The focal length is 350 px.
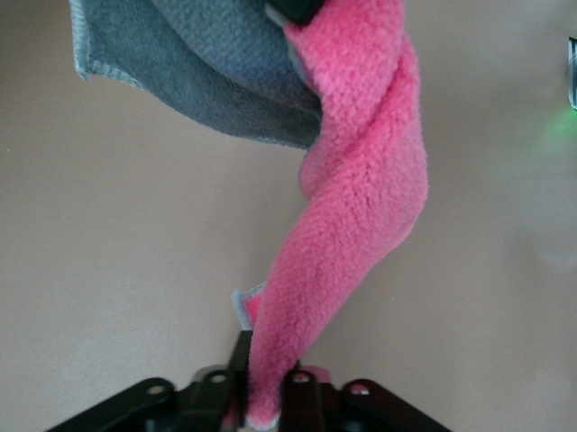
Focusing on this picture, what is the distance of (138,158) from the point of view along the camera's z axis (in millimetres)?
417

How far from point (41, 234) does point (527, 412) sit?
0.61 m

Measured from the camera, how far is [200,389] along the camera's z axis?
0.367ft

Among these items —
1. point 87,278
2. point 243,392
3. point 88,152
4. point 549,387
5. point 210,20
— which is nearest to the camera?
point 210,20

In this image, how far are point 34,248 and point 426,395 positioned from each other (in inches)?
18.28

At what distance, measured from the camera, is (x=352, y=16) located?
9.3 cm

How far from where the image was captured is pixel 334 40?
3.74 inches

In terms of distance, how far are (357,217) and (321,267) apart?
0.02 meters

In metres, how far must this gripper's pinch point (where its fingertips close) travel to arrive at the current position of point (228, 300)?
0.23

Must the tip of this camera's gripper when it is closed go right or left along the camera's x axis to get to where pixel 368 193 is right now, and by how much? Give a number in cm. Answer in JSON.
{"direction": "right", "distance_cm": 3.4}

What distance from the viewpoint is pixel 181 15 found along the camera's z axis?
109 millimetres

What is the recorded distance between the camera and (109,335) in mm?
350

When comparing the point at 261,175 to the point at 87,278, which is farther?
the point at 261,175

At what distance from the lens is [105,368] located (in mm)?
340

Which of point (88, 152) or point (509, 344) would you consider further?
point (509, 344)

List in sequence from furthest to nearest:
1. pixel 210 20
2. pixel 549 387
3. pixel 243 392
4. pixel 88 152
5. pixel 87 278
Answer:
1. pixel 549 387
2. pixel 88 152
3. pixel 87 278
4. pixel 243 392
5. pixel 210 20

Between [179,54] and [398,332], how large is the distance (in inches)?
15.45

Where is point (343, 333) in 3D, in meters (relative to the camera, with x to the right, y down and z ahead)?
(0.061, 0.133, 0.409)

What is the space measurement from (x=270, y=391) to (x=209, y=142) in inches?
14.67

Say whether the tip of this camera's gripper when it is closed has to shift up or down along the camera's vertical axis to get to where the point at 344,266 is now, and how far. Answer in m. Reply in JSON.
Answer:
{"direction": "up", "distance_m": 0.047}

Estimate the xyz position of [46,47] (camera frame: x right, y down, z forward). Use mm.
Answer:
(-306, -216, 433)

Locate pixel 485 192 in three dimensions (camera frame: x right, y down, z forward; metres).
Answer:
(0.298, -0.043, 0.532)

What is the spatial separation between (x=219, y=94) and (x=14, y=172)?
350 millimetres

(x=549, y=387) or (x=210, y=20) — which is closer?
(x=210, y=20)

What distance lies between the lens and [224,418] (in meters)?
0.10

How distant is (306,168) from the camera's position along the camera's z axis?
0.12 metres

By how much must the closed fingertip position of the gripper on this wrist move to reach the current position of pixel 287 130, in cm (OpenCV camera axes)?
(0.8, -10.6, 0.6)
